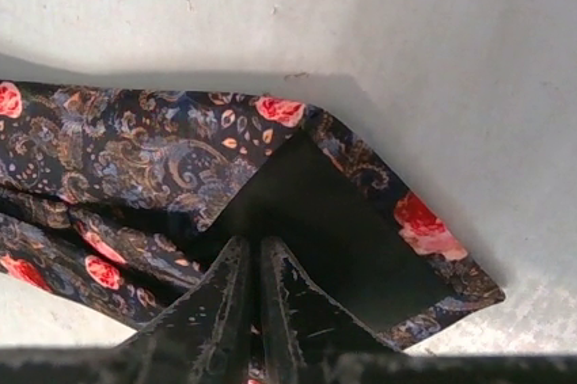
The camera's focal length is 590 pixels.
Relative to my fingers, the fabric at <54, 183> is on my left.
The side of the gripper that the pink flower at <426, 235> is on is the right.
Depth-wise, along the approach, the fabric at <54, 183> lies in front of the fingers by 2.3 centimetres.
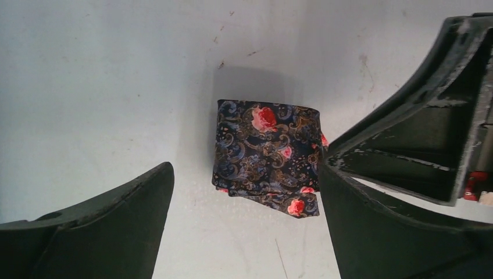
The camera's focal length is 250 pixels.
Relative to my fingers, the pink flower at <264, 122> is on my right.
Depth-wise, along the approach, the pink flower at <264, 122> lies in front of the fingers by 4.9 centimetres.
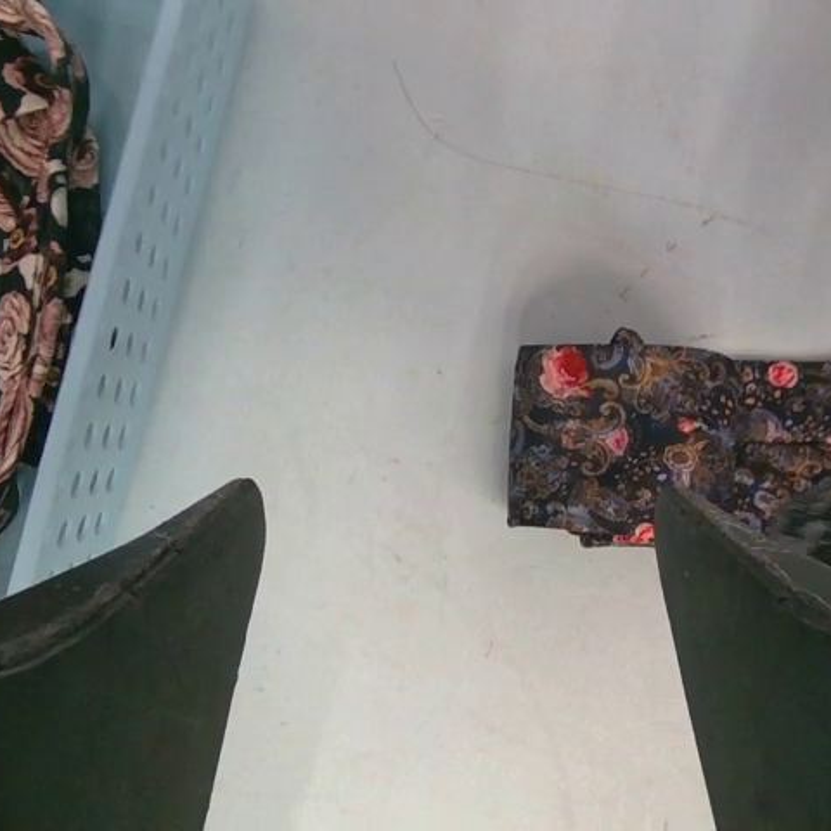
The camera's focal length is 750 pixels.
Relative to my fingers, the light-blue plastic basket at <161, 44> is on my left.
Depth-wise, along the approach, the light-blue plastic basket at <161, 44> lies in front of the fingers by 12.3 centimetres.
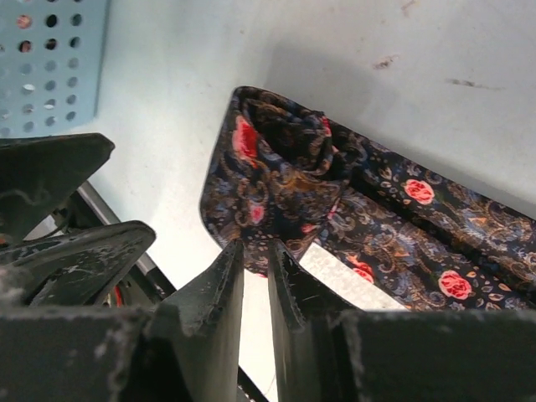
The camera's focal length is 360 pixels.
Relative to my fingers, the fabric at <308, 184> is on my right.
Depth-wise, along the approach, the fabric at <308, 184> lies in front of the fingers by 0.8 centimetres.
